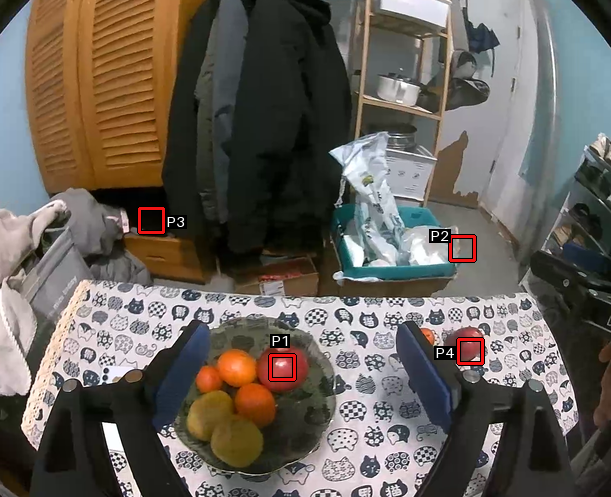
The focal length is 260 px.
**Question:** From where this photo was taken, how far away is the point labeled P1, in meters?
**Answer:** 0.317 meters

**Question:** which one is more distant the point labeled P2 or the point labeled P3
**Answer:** The point labeled P2

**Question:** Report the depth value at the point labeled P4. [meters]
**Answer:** 0.369 meters

